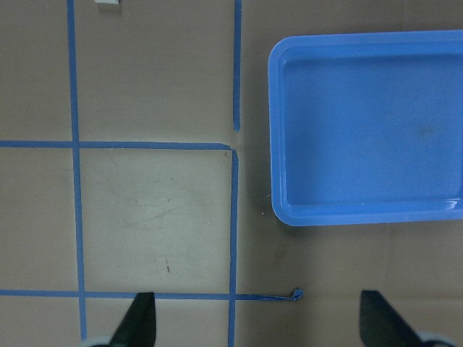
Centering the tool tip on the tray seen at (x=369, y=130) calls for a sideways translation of 7.4 in right.
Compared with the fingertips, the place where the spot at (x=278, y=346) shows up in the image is lower.
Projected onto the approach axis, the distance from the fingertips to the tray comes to 13.9 in.
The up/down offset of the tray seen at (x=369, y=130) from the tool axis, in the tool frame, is 3.3 in up.
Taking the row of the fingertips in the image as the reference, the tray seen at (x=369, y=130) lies above it.
